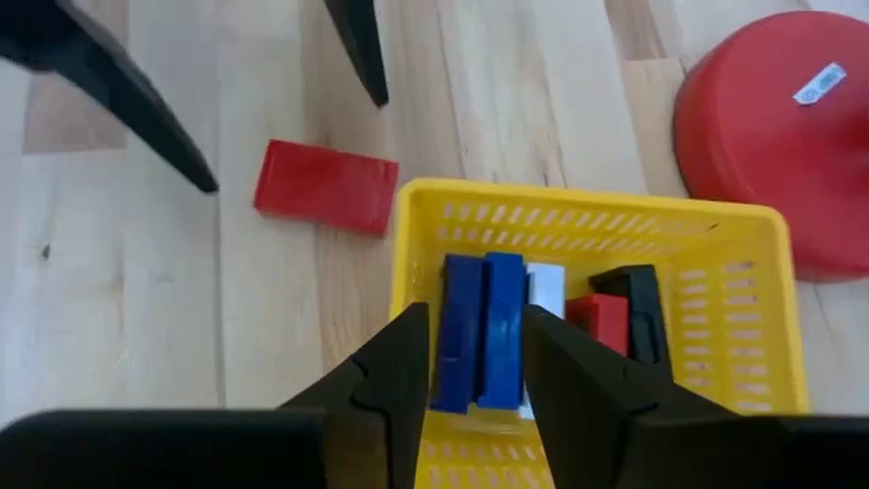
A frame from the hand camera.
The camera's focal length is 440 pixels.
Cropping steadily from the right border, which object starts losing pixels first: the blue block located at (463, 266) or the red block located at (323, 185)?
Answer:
the blue block
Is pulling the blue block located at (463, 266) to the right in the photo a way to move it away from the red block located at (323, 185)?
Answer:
yes
